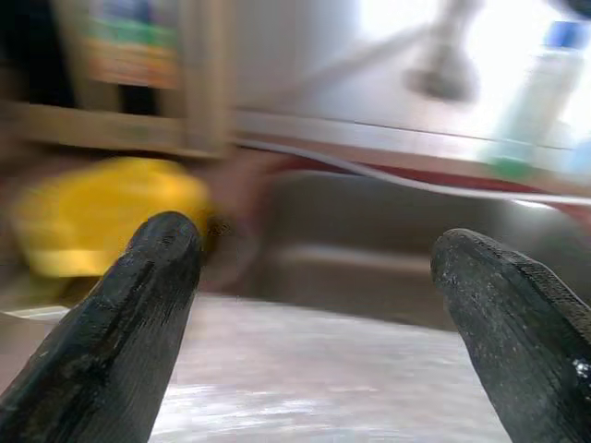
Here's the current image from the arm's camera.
(1) i need the depth for the point at (x=147, y=196)
Solution: Approximately 279 mm.
(2) What is the depth value of the point at (x=165, y=128)?
Solution: Approximately 396 mm.
(3) So how far away from us is the point at (x=65, y=86) in this picture?
Solution: Approximately 375 mm.
